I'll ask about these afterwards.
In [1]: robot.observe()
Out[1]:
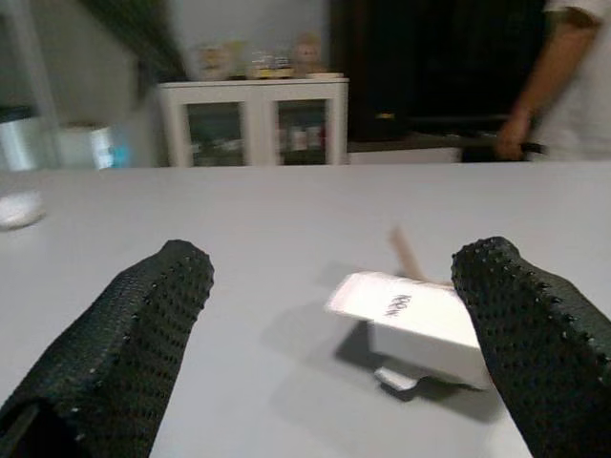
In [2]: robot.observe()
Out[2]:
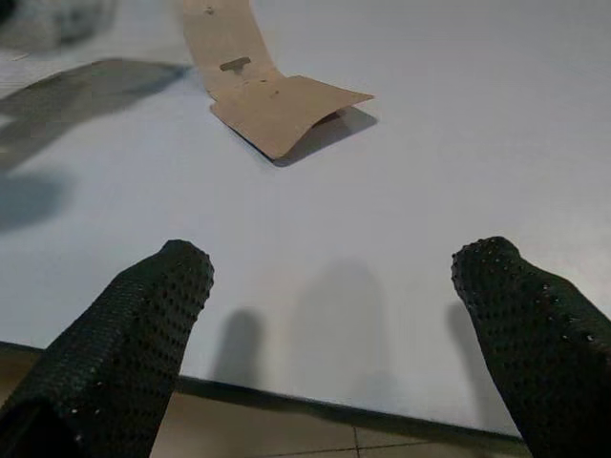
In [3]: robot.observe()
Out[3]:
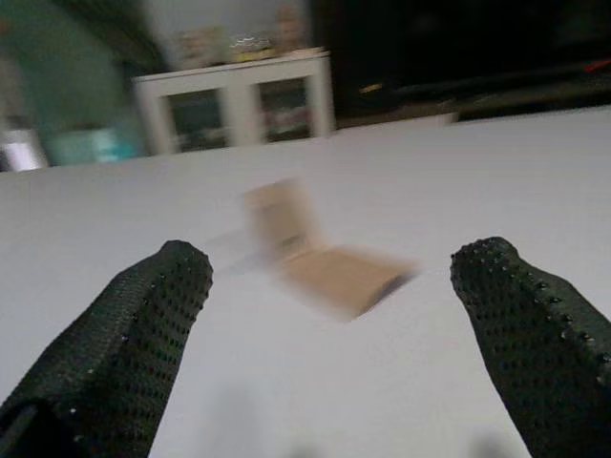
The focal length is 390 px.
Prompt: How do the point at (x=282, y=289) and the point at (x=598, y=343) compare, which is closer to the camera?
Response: the point at (x=598, y=343)

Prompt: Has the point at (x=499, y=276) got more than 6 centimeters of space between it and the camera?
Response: yes

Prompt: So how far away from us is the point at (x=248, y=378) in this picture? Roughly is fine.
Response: 20 centimeters

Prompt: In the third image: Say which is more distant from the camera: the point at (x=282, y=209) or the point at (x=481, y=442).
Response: the point at (x=282, y=209)

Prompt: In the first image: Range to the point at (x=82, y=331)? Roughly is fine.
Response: 6 centimeters

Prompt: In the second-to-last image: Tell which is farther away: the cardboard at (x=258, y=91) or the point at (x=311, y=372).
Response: the cardboard at (x=258, y=91)

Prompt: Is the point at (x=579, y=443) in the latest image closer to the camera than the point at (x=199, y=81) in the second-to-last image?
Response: yes

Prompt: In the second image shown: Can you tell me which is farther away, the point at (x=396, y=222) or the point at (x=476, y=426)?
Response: the point at (x=396, y=222)

